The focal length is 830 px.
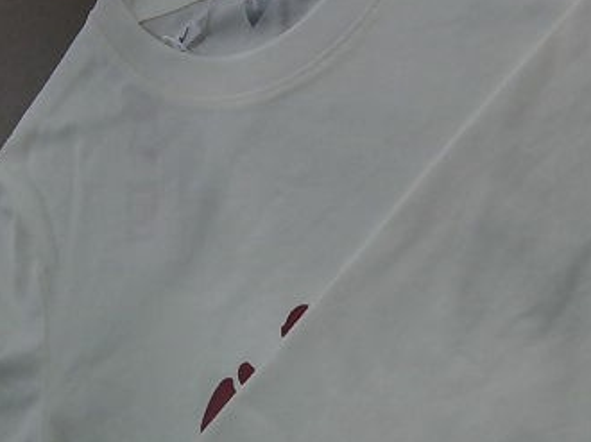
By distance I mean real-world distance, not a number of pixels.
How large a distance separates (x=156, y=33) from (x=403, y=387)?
216 millimetres

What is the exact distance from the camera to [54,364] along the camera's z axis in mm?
442

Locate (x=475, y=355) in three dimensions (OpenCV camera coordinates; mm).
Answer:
(70, 52, 321)

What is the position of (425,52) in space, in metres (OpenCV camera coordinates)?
(0.054, -0.070, 0.341)

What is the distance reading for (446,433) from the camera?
0.324 m

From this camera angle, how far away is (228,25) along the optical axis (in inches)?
15.58

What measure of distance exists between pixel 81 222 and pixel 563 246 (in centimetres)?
25.1

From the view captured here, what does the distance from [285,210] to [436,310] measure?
0.274 ft

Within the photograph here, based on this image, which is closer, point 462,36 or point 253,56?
point 462,36

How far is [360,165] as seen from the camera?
0.353 metres

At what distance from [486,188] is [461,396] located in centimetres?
8.1

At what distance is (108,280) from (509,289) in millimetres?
209

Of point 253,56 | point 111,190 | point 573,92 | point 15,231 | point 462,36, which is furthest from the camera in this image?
point 15,231

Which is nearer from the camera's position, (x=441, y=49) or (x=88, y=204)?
(x=441, y=49)

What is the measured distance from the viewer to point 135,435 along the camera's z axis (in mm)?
410

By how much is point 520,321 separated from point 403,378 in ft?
0.176

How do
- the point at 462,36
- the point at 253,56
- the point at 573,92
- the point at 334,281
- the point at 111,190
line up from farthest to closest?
the point at 111,190 → the point at 253,56 → the point at 334,281 → the point at 462,36 → the point at 573,92

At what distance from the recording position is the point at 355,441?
34.6 centimetres

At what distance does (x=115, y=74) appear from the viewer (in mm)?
433

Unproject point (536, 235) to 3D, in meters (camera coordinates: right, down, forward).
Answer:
(0.091, 0.005, 0.312)

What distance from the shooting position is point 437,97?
33.7cm

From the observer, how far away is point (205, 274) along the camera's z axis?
39.4 centimetres

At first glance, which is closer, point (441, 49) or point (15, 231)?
point (441, 49)
